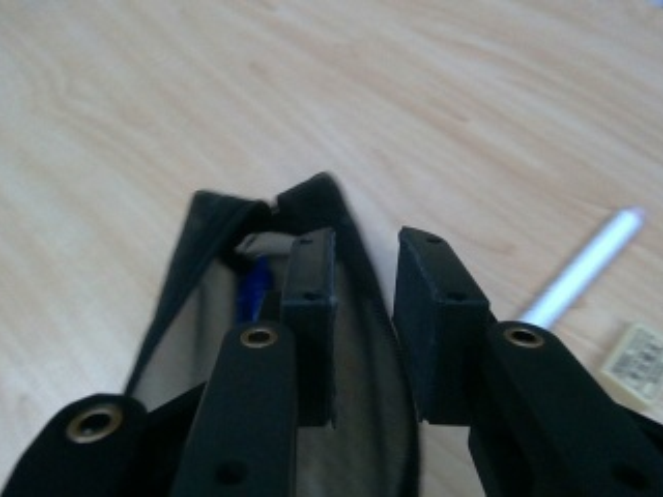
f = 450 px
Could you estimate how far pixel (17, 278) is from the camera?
0.236 m
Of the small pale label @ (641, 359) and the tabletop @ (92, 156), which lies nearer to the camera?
The small pale label
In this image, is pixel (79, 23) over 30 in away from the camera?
Nope
